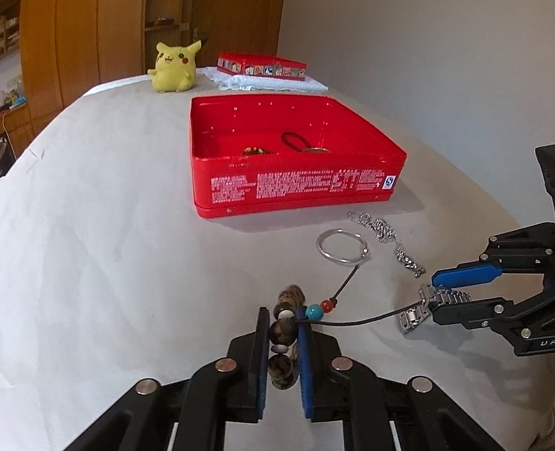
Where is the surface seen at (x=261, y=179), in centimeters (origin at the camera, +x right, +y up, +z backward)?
(-1.5, 4.4, -24.8)

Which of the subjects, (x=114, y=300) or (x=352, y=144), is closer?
(x=114, y=300)

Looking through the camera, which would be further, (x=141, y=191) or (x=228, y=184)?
(x=141, y=191)

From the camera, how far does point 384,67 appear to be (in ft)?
3.916

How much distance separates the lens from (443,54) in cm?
81.9

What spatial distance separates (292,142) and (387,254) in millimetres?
251

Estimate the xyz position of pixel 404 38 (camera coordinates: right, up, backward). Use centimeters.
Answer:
(64.7, 99.8, -98.5)

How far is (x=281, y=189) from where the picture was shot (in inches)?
10.33

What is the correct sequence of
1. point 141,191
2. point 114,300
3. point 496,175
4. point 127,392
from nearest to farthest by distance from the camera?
point 127,392 < point 114,300 < point 141,191 < point 496,175

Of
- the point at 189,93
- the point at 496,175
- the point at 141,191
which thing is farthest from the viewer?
the point at 496,175

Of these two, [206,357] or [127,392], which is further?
[206,357]

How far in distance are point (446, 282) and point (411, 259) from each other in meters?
0.071

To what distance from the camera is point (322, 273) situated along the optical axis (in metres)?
0.221

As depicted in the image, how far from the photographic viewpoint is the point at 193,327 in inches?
6.67

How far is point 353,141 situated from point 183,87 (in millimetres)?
525

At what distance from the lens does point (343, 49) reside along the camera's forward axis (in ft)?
4.795

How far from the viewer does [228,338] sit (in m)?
0.167

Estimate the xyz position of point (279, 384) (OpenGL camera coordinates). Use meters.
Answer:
(0.001, -0.075, -0.107)

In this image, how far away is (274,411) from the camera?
13.2 centimetres

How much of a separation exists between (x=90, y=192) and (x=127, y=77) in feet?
6.504

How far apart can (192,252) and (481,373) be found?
0.938 ft

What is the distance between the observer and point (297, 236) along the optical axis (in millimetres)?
252

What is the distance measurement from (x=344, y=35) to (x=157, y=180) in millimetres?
1778
